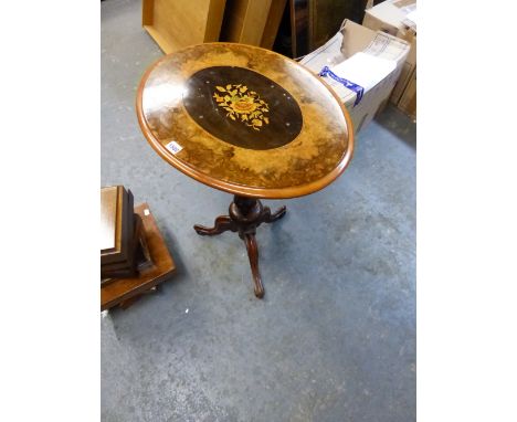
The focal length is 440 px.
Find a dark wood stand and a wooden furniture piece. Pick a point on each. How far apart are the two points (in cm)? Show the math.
Dark wood stand: pixel (245, 229), depth ~ 147.2 cm
Wooden furniture piece: pixel (245, 129), depth ~ 109.8 cm
Difference across the image ~ 26.5 cm
Depth difference = 147.2 - 109.8 = 37.4 cm
Straight-line distance = sqrt(difference across the image**2 + depth difference**2) = sqrt(26.5**2 + 37.4**2) = 45.8 cm
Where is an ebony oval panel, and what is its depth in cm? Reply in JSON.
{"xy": [242, 107], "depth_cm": 115.0}
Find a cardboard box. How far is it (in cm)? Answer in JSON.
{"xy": [360, 67], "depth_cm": 167.8}
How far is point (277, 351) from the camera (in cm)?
135.8
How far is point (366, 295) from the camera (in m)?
1.516
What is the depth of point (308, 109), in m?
1.192
